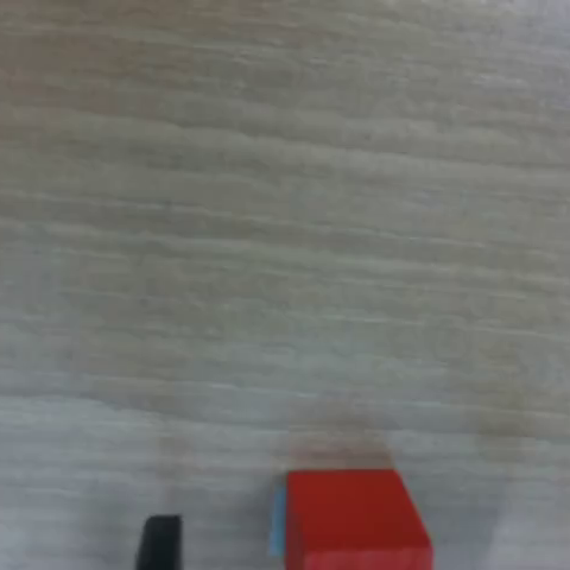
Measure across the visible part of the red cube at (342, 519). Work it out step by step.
Physical size: about 2.7 cm
Endpoints: (286, 519), (419, 519)
Apparent size = 419 - 286 = 133 px
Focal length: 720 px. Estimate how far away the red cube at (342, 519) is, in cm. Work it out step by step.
Depth = focal length * physical size / apparent size = 720 * 2.7 / 133 = 14.6 cm
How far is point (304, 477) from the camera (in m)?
0.16
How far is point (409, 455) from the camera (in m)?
0.16
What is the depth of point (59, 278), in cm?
14.5
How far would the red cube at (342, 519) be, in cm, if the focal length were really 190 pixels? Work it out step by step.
Depth = focal length * physical size / apparent size = 190 * 2.7 / 133 = 3.9 cm
